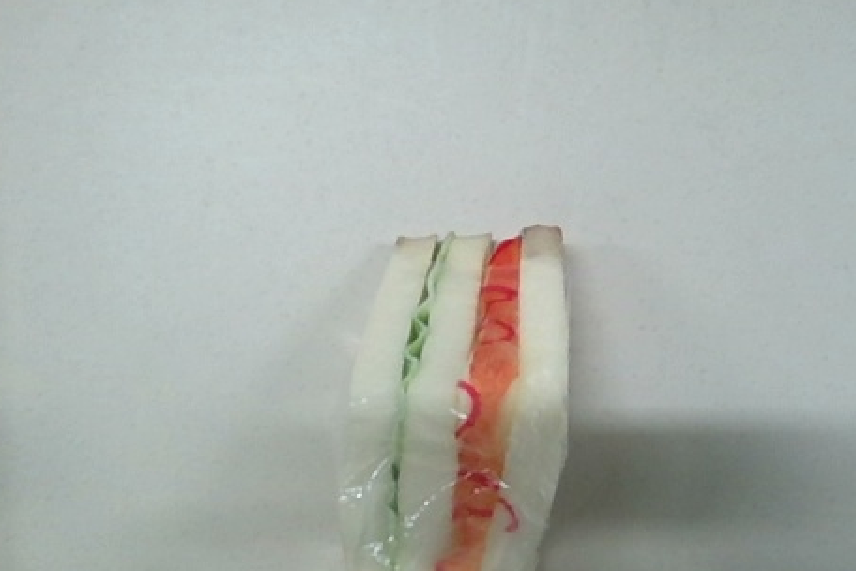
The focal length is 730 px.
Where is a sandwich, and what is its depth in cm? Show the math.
Pixel: (455, 459)
Endpoints: (340, 506), (547, 519)
Span in pixels = √((547 - 340)² + (519 - 506)²) = 207 px
Actual span ≈ 4.3 cm
Depth = focal length · actual span / span in pixels = 730 · 4.3 / 207 = 15.2 cm
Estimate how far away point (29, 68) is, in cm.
20.3
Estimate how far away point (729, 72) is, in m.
0.206
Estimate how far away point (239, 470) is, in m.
0.218
